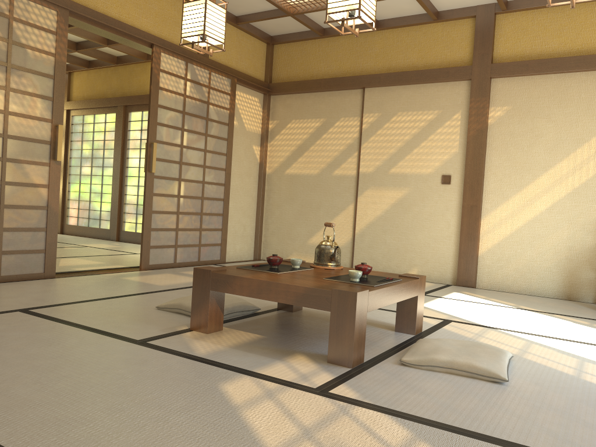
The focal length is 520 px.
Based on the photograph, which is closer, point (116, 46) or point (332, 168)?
point (332, 168)

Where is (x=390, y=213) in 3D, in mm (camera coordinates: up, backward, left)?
(119, -6043, -1087)

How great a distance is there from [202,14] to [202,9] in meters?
0.04

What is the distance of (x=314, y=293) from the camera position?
2.46m

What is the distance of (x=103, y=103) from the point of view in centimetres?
866

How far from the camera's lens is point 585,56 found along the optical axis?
4.95 metres

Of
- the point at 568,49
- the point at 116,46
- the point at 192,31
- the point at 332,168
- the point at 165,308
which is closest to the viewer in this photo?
the point at 165,308

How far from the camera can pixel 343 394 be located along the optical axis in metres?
2.01

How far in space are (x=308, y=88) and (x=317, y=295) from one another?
15.1ft

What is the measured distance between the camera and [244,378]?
212 cm

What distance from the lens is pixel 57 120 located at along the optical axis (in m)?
4.31

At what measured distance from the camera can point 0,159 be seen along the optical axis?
394cm

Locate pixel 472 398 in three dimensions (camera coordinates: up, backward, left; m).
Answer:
(-0.70, -2.05, -0.70)

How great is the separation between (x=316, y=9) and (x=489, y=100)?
211 cm

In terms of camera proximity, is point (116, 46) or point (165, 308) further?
point (116, 46)

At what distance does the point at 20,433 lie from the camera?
1.52 metres

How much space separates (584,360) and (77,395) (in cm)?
249

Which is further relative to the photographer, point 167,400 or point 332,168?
point 332,168

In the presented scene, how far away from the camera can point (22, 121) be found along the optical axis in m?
4.07

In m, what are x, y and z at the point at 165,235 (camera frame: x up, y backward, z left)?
(-0.13, -5.45, 1.40)

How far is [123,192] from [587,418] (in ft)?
25.3

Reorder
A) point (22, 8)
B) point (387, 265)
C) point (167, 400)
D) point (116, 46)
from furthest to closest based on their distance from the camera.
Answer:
point (116, 46) > point (387, 265) > point (22, 8) > point (167, 400)

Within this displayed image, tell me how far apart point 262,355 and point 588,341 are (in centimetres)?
213
